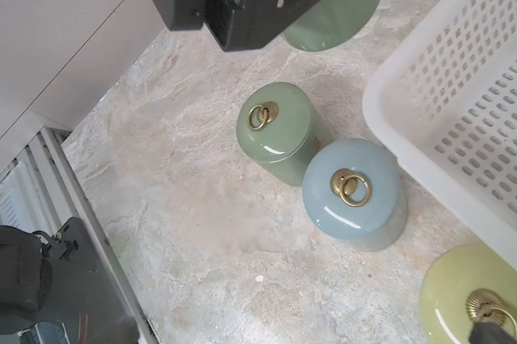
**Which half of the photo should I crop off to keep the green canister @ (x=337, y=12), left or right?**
left

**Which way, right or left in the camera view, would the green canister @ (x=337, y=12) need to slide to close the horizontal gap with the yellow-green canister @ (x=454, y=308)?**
right

